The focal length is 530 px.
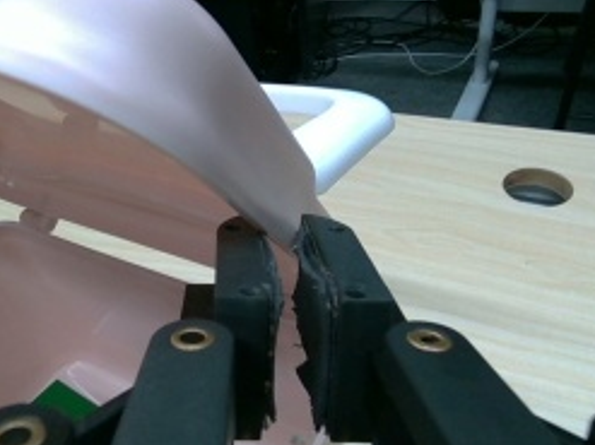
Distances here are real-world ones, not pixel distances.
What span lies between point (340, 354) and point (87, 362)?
0.306 meters

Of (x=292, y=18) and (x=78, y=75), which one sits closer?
(x=78, y=75)

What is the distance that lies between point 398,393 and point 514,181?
43.5 centimetres

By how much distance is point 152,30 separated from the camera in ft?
0.237

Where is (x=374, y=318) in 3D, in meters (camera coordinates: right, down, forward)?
(0.010, 0.013, 0.073)

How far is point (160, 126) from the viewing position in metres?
0.074

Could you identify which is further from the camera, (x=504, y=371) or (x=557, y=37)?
(x=557, y=37)

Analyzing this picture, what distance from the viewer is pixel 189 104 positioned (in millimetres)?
77

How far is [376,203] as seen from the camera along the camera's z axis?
441 millimetres

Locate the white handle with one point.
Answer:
[340, 121]

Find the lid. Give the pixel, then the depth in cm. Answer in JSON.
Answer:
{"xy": [61, 68], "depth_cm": 6.5}

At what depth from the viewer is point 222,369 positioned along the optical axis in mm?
62

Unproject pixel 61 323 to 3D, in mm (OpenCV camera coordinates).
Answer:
(-149, 64, 316)

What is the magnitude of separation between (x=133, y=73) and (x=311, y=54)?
6.208ft

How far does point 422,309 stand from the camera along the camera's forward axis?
35.8 centimetres

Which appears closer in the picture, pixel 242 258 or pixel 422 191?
pixel 242 258

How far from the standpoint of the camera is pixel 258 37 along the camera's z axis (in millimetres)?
1647

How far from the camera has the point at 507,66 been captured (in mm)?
1835
